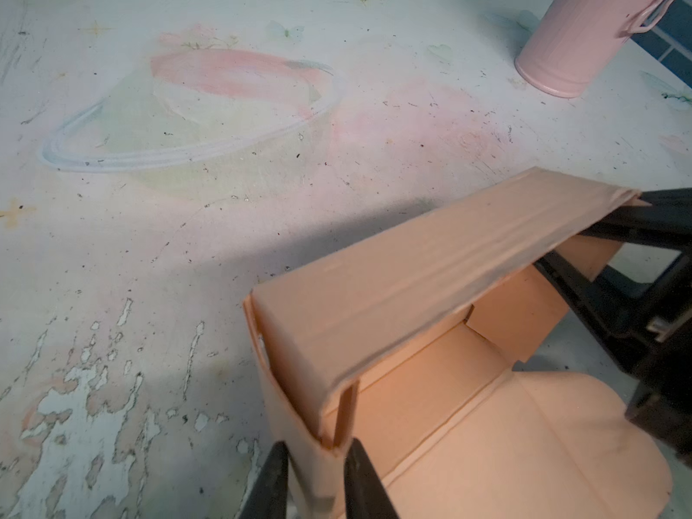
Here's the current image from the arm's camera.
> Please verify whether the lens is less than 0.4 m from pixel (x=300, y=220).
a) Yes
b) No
a
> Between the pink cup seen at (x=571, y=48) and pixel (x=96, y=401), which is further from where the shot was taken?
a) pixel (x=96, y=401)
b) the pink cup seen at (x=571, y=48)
b
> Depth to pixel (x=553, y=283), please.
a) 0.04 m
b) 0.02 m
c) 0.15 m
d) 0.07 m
c
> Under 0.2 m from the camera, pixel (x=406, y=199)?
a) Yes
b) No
b
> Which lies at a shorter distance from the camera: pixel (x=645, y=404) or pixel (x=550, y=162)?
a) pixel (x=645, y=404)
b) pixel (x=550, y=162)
a
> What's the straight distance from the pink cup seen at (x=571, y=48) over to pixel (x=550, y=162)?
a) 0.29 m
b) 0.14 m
b
